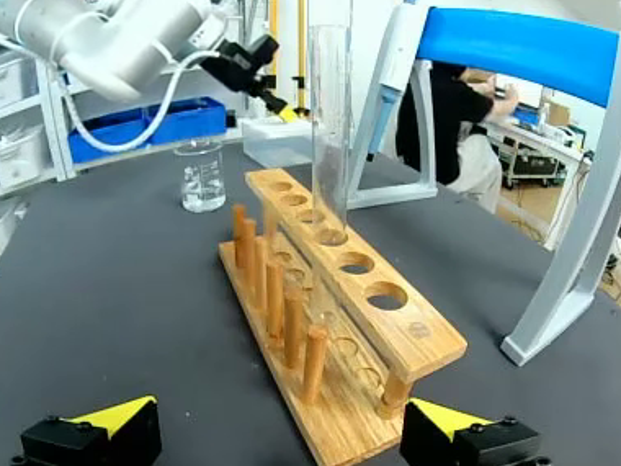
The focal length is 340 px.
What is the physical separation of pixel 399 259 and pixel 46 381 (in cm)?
34.5

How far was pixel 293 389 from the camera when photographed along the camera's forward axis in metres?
0.193

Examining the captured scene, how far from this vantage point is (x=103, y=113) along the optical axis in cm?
188.1

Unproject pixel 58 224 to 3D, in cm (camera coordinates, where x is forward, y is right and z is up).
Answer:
(41.2, -37.0, 2.6)

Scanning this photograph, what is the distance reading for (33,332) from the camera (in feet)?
0.750

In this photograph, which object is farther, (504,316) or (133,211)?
(133,211)

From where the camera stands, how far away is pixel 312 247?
8.00 inches

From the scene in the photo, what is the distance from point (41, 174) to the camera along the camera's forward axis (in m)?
1.377

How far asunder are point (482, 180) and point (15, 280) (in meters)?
1.858

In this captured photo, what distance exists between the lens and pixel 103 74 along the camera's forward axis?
1.019ft

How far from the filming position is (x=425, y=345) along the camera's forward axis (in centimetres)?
13.6

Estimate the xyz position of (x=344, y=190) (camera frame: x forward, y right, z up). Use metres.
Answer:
(0.195, 0.019, 0.024)

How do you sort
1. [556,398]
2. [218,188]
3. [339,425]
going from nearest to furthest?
1. [339,425]
2. [556,398]
3. [218,188]

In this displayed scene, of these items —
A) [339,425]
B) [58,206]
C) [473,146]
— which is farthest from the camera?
[473,146]

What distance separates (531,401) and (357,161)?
0.317 meters

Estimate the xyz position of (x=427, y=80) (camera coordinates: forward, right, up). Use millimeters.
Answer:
(405, 154, 203)

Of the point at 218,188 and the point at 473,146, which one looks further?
the point at 473,146

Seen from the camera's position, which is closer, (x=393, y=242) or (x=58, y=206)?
(x=393, y=242)

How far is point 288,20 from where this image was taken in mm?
2069

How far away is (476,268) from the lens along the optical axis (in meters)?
0.338

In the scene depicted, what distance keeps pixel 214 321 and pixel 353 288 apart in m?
0.140

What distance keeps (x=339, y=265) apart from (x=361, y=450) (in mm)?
104

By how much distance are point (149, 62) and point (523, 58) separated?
1.252ft
